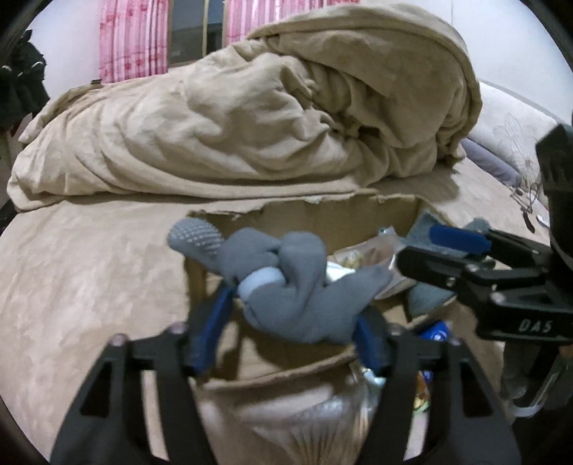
The open cardboard box at (315, 215) — depth? Answer: ~194 mm
How far from the camera would you say point (322, 284) is? Answer: ~105 mm
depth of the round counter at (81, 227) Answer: I can't answer that: there isn't a round counter in the photo.
